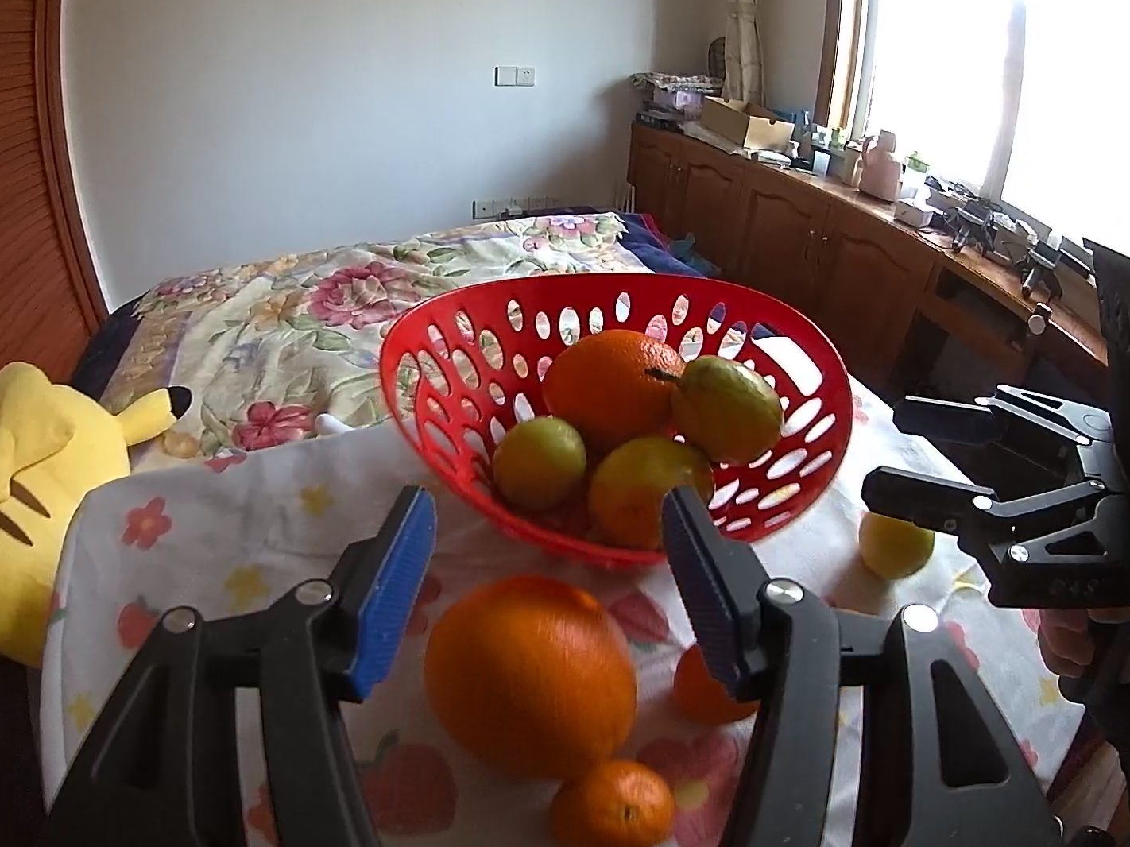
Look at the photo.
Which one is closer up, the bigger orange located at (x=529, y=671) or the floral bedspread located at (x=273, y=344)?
The bigger orange.

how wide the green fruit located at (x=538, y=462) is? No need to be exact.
~52 mm.

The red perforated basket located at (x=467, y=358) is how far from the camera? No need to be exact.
~305 mm.

